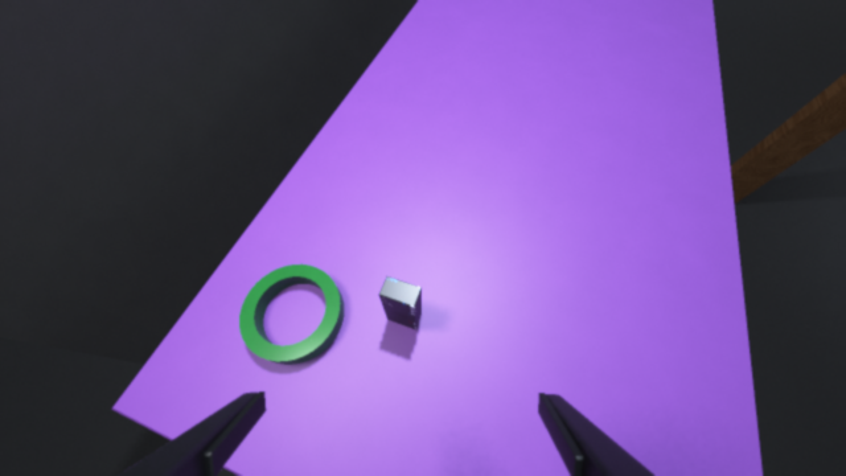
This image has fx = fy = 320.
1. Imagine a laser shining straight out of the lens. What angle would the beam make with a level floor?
~61°
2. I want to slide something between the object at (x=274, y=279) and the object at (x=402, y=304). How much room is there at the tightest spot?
~2.0 inches
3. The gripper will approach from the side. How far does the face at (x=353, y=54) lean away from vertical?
~0°
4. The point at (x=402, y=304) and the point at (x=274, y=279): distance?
~6.6 inches
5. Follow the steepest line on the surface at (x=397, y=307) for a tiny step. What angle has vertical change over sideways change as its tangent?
~89°
